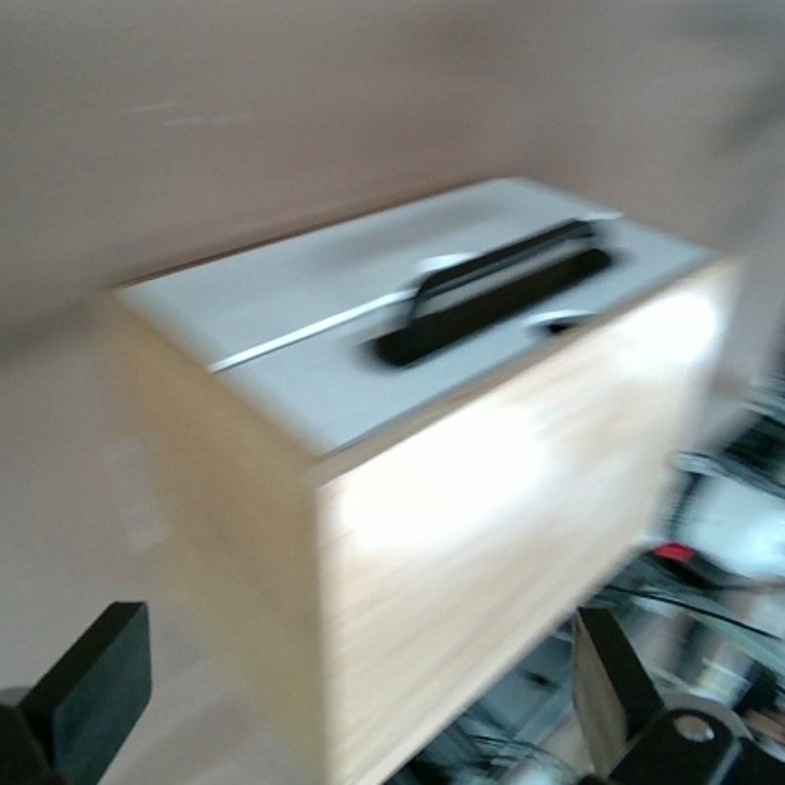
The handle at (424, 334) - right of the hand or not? yes
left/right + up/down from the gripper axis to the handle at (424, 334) 0.017 m to the right, then 0.051 m up
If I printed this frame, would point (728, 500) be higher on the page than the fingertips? yes
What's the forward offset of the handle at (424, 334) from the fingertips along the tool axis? 0.197 m
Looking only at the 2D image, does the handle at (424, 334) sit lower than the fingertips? no
